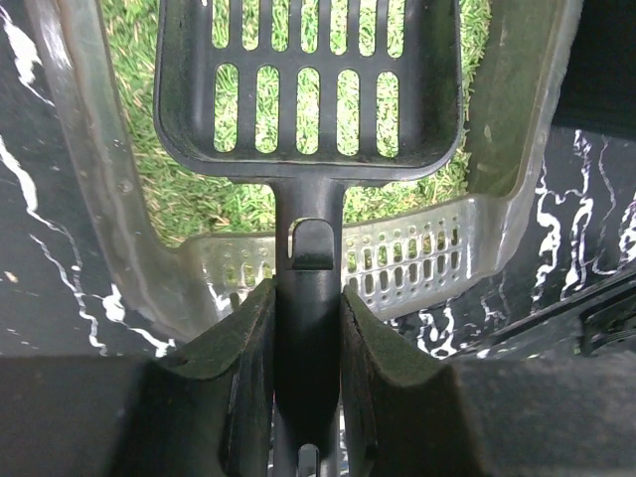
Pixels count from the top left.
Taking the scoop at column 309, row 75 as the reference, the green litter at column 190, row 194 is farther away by 10 centimeters.
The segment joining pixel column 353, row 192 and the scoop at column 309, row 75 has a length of 13 centimeters.
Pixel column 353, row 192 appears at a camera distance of 26 centimeters.
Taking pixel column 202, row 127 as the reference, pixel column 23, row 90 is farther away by 8 centimeters.
